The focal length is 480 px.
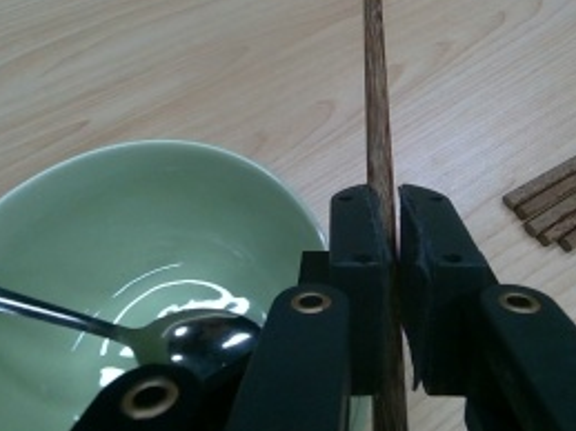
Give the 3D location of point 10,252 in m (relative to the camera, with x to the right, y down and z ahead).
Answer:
(-0.089, 0.012, 0.165)

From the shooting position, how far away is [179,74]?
0.279 metres

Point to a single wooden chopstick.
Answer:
(376, 74)

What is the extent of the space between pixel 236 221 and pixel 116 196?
0.043 m

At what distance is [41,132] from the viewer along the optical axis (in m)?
0.265

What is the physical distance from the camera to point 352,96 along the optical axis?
0.264 meters

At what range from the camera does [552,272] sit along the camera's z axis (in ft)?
0.684

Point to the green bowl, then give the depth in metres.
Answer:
[10,254], 0.165 metres

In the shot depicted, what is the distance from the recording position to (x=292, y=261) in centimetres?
17.3

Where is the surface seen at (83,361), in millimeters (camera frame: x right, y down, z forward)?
(-76, 55, 192)

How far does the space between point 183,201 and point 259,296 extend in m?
0.049

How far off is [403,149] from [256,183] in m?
0.110

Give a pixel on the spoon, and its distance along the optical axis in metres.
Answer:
(34,307), 0.159 metres

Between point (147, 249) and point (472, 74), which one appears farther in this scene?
point (472, 74)

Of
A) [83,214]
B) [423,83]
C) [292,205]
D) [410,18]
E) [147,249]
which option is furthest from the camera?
[410,18]

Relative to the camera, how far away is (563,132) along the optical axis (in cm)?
24.4

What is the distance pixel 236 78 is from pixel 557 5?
21.2 cm

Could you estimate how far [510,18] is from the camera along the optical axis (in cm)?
28.7

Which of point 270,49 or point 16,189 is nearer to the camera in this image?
point 16,189

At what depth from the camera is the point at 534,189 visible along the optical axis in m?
0.225
